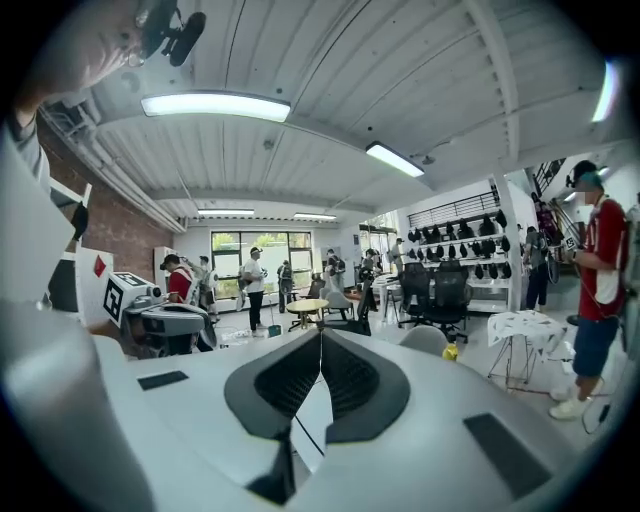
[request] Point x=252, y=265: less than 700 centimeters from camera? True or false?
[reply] true
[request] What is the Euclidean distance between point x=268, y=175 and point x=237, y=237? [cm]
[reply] 287.0 centimeters
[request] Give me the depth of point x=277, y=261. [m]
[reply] 5.085 meters
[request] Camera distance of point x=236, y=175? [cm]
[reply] 223.7 centimeters
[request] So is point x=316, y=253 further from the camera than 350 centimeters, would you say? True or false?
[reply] true
